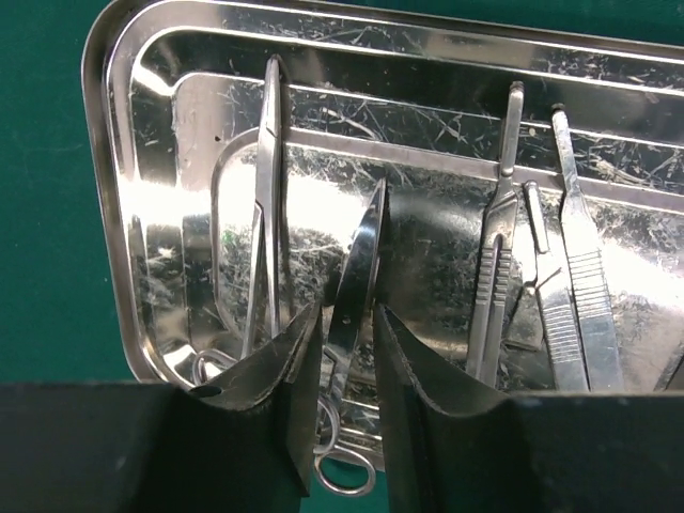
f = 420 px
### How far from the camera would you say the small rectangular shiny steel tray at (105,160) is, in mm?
148 millimeters

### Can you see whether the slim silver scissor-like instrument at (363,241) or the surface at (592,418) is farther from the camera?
The slim silver scissor-like instrument at (363,241)

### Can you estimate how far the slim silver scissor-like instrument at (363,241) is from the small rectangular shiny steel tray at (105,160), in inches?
4 inches

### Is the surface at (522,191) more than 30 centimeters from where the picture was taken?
No

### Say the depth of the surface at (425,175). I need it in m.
0.13 meters

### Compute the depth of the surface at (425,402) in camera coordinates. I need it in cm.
6 centimeters

